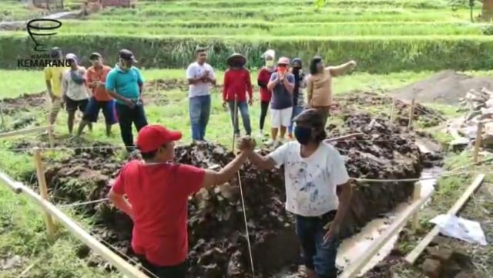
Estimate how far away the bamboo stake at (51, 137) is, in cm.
794.5
